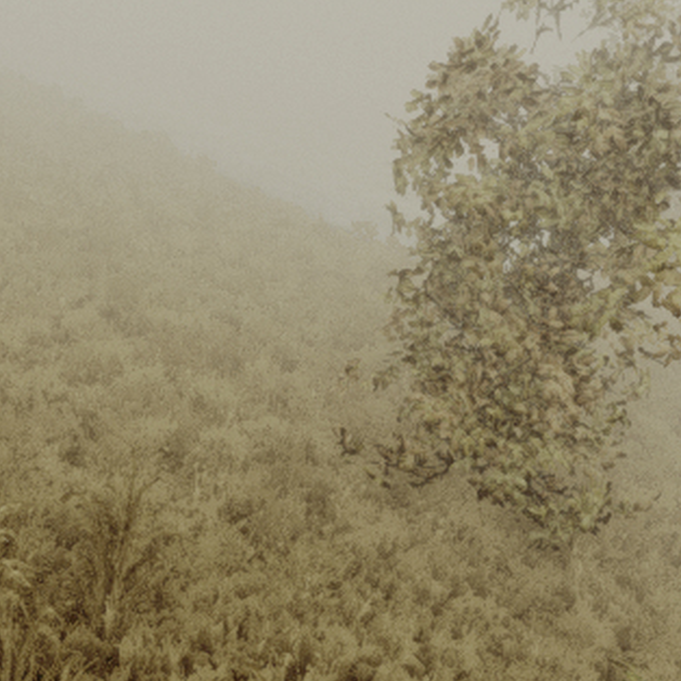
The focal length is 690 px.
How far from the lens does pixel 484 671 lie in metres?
6.45

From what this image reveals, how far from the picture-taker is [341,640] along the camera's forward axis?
5851mm

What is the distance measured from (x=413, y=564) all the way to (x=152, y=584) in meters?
2.47

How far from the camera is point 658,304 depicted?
3597 millimetres

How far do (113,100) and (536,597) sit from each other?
25.7 meters

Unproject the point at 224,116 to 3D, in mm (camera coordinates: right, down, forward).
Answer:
(-5552, -10729, 31755)

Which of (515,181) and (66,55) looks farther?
(66,55)

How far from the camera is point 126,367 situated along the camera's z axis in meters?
8.45

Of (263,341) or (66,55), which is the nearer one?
(263,341)

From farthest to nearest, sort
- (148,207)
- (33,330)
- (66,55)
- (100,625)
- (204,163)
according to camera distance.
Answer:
1. (66,55)
2. (204,163)
3. (148,207)
4. (33,330)
5. (100,625)

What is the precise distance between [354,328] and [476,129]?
245 inches

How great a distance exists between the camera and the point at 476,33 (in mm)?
4749

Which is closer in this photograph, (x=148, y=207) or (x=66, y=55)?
(x=148, y=207)

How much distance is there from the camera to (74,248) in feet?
38.2

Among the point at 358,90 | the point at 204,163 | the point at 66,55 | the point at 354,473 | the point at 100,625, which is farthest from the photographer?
the point at 358,90

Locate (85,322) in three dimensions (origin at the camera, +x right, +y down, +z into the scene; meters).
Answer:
(-3.42, -0.27, 9.03)

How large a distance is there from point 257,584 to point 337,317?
6071 millimetres

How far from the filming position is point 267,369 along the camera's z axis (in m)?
9.31

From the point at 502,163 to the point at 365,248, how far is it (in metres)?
9.55

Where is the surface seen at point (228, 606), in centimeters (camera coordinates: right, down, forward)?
(-95, 217, 590)
